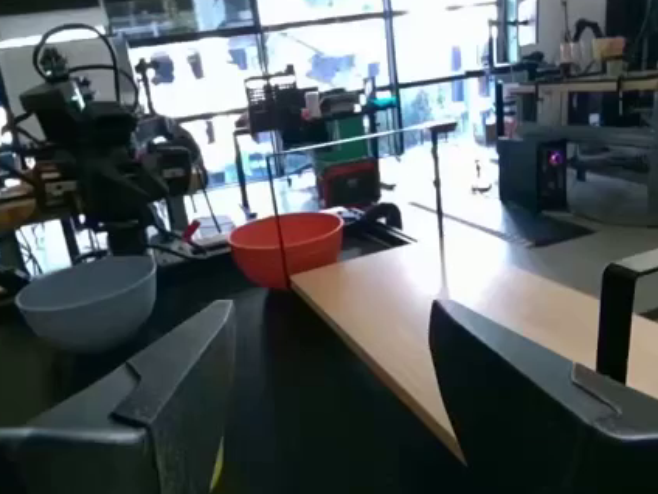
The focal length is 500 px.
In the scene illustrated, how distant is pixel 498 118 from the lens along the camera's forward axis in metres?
3.663

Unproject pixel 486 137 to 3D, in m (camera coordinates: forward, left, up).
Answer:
(3.834, -1.165, 0.815)

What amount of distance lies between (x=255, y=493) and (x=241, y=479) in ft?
0.050

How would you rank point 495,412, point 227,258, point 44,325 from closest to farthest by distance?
1. point 495,412
2. point 44,325
3. point 227,258

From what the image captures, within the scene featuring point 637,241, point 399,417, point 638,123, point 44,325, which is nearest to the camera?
point 399,417

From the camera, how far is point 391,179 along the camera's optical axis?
3651mm

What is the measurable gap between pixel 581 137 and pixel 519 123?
47.3 cm

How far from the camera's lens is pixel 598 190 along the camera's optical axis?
3539mm

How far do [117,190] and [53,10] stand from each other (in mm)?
3176

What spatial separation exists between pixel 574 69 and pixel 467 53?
0.825m

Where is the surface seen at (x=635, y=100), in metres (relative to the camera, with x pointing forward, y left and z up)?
(3.197, -1.875, 0.901)

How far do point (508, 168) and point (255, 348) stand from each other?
3.326m

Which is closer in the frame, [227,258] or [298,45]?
[227,258]

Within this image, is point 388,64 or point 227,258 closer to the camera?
point 227,258

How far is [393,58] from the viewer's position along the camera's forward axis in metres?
3.568

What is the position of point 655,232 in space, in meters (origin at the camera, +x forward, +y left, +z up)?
(2.769, -1.724, 0.078)

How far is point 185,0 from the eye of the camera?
3133 mm

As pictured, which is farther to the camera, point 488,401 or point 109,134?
point 109,134

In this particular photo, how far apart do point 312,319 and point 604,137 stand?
3129 mm

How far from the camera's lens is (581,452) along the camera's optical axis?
2.46 inches

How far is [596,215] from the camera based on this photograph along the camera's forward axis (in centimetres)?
309.9

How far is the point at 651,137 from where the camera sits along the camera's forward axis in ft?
9.553

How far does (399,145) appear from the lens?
3.567 metres
